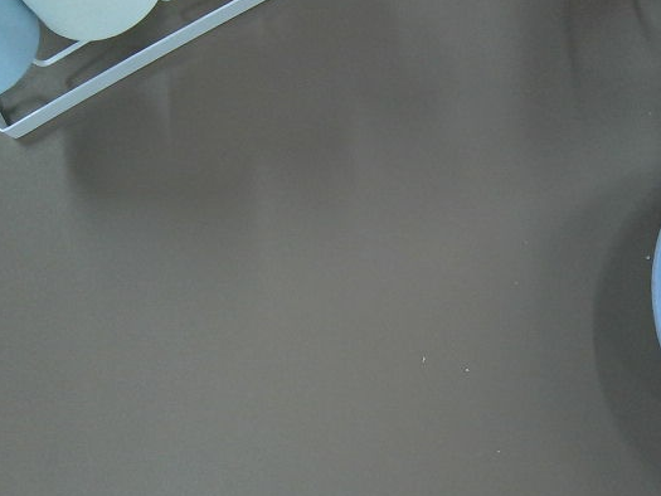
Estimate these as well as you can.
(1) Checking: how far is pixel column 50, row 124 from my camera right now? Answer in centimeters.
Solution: Around 39 centimeters.
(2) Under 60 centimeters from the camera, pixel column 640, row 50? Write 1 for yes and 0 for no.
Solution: 1
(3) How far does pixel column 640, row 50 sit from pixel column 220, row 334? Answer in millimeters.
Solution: I'd say 318 millimeters.
